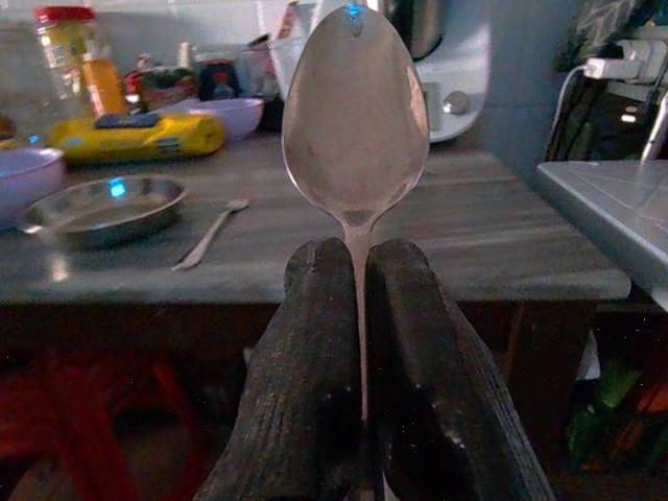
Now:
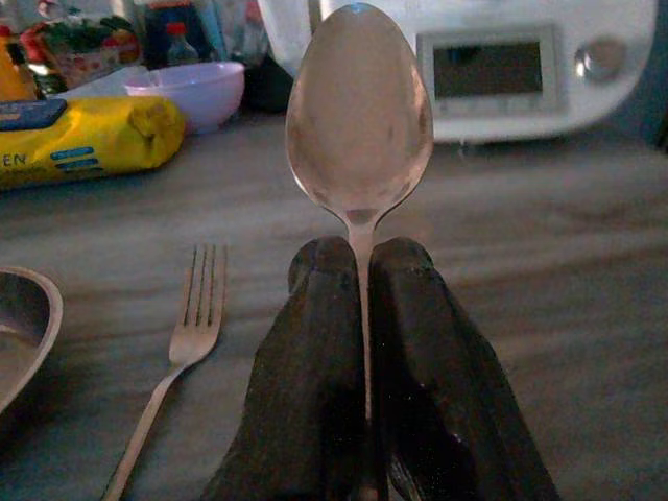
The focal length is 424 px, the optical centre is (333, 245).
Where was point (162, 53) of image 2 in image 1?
[210, 92]
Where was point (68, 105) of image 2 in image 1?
[160, 117]
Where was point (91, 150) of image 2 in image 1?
[177, 140]
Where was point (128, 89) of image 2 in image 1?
[190, 111]
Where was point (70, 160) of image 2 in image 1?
[166, 144]
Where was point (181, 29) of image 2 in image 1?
[223, 78]
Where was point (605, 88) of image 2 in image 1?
[460, 118]
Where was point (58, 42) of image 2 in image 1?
[149, 82]
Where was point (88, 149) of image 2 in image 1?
[175, 139]
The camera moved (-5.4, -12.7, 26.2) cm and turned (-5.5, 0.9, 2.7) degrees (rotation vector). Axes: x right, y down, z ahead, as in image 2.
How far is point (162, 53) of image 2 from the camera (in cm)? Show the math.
Same point in image 1: (210, 92)
Lens distortion: small
Without the rotation = (210, 92) rotated by (5.5, -0.9, -2.7) degrees = (189, 50)
Shift in x = 189 − 162 = 27 px
Pixels from centre = 189 − 333 = -144 px
Depth = (focal length × move right − pixels from centre × move ahead) ÷ shift = (424 × (-5.4) − (-144) × 26.2) ÷ 27 = (-2289.6 − (-3772.8)) ÷ 27 = 1483.2 ÷ 27 = 54.9 cm
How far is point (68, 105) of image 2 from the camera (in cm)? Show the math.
Same point in image 1: (160, 117)
Lens distortion: small
Without the rotation = (160, 117) rotated by (5.5, -0.9, -2.7) degrees = (139, 79)
Shift in x = 139 − 68 = 71 px
Pixels from centre = 139 − 333 = -194 px
Depth = (focal length × move right − pixels from centre × move ahead) ÷ shift = (424 × (-5.4) − (-194) × 26.2) ÷ 71 = (-2289.6 − (-5082.8)) ÷ 71 = 2793.2 ÷ 71 = 39.3 cm
